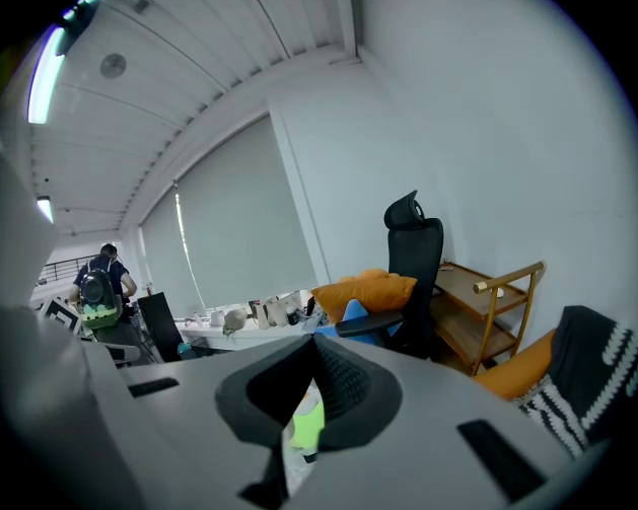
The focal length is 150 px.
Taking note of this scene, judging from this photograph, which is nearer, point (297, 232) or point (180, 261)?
point (297, 232)

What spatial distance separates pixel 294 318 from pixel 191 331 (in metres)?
1.674

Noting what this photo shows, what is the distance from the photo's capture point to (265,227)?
4.463ft

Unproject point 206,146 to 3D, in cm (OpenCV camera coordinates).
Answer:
(-128.9, -126.7, 131.6)

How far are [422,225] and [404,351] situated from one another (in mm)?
575

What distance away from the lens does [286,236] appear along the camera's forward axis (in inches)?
52.74

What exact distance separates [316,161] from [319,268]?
79.8cm

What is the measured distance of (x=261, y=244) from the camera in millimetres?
1401

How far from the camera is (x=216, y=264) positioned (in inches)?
61.11

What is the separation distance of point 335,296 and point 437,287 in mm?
513

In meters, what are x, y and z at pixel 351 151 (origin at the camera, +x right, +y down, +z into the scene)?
(0.233, -0.739, 0.969)

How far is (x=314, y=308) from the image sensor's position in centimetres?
125.7

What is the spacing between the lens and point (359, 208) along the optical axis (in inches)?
39.89

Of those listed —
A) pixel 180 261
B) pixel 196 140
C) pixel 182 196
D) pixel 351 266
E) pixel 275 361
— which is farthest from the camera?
pixel 180 261

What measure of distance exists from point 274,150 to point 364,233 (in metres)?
1.102

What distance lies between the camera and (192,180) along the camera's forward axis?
1468 millimetres

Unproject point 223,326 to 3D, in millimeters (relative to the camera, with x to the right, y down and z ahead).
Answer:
(-1019, 768, 1384)

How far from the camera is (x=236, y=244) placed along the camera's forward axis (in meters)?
1.453

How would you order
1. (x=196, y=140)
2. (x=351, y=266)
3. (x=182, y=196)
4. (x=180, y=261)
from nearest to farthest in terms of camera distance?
(x=351, y=266), (x=196, y=140), (x=182, y=196), (x=180, y=261)

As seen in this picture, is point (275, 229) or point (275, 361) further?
point (275, 229)

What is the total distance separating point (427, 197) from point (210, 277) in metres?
2.266

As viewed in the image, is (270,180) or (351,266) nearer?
(351,266)

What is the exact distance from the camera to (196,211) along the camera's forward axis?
151.0 cm
